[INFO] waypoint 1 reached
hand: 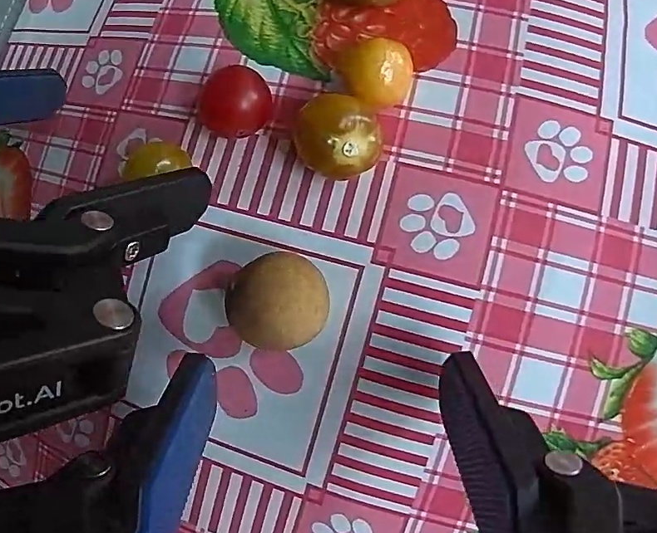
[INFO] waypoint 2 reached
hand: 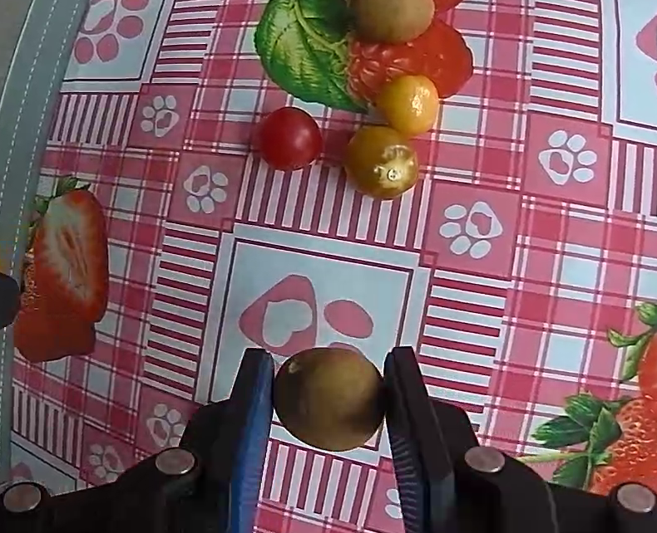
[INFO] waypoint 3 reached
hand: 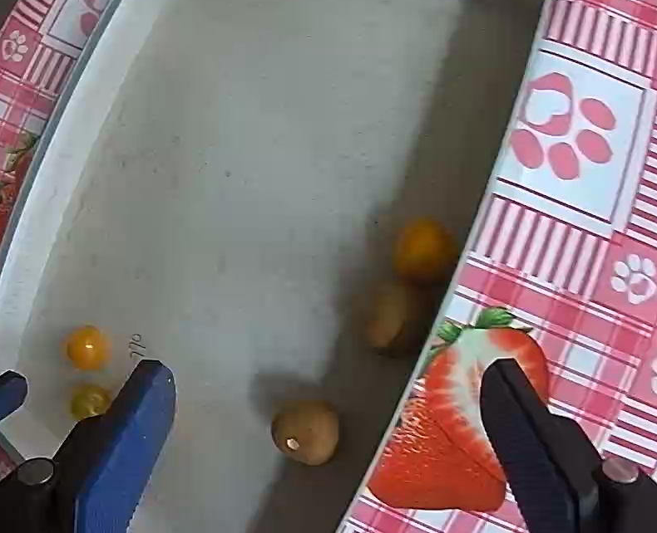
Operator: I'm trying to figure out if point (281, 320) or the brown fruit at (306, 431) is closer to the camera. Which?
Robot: The brown fruit at (306, 431)
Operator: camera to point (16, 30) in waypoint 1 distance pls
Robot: Around 0.180 metres
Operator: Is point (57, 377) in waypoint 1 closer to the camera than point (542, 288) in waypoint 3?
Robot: Yes
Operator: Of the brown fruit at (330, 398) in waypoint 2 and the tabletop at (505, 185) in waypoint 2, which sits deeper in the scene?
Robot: The tabletop
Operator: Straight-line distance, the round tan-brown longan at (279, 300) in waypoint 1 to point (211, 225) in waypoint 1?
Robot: Around 0.043 metres
